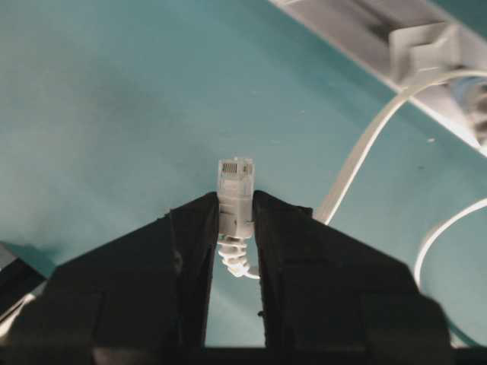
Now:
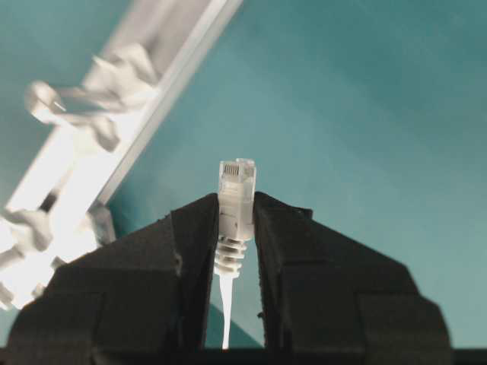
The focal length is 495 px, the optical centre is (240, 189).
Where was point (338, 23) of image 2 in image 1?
out of view
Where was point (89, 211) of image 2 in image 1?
out of view
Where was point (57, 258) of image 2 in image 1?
out of view
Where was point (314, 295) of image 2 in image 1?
on the gripper
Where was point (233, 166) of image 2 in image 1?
moved
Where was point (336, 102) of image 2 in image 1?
out of view
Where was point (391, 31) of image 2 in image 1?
out of view
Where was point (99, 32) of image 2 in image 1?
out of view
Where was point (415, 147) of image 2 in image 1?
out of view
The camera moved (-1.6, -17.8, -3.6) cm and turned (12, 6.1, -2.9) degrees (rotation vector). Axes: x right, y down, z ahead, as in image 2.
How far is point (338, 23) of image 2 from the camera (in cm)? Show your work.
Match in image 1: out of view, so can't triangulate
Estimated depth ≈ 22.1 cm
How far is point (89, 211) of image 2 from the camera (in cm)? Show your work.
Match in image 1: out of view, so can't triangulate
Estimated depth ≈ 22.7 cm
